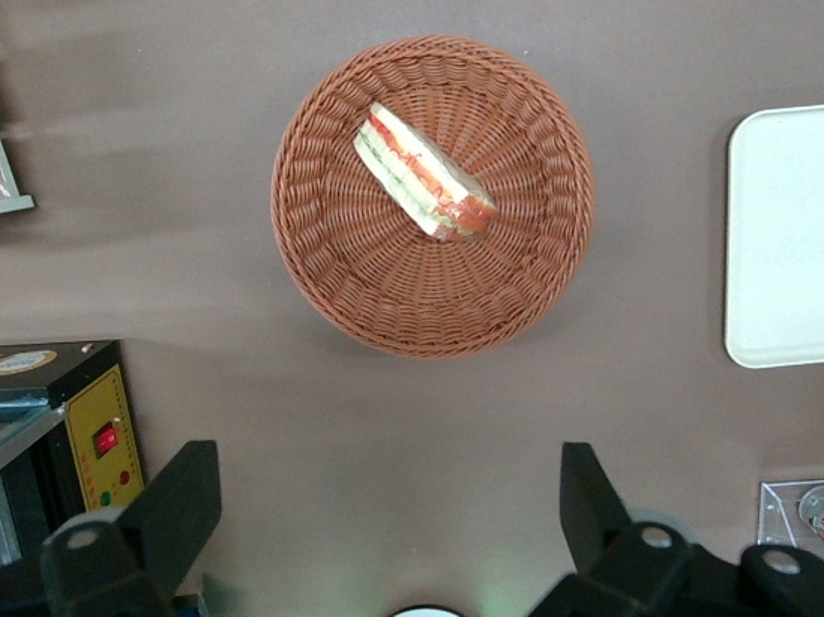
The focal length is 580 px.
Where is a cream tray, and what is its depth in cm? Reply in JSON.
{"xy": [823, 234], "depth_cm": 58.6}
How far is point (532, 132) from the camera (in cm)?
54.6
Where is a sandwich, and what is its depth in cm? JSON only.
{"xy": [422, 176], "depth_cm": 46.9}
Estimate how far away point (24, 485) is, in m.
0.501
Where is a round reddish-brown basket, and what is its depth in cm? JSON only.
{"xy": [327, 270], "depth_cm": 57.0}
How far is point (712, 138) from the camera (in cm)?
56.6
